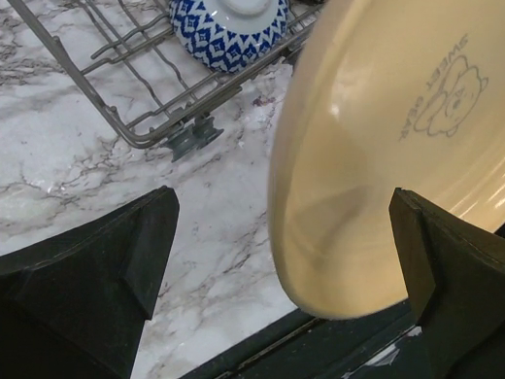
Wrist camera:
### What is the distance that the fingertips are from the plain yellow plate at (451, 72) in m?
0.080

